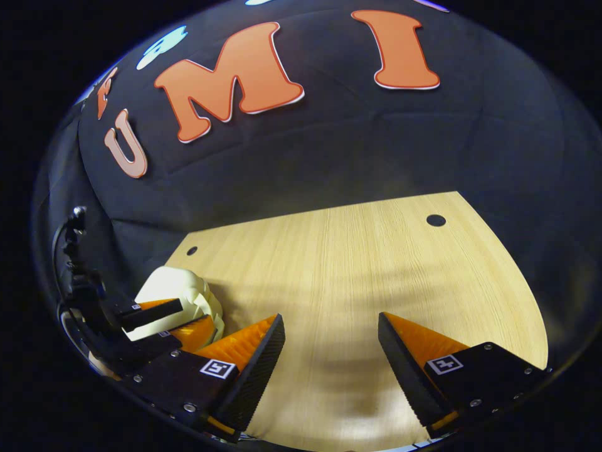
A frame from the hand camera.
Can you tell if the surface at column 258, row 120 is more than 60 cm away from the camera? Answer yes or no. no
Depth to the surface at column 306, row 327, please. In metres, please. 0.360
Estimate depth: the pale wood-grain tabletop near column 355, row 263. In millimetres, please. 453
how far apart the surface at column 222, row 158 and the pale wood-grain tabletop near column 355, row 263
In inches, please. 18.3
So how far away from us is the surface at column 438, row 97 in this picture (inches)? 11.5
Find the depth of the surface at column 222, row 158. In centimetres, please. 49.7
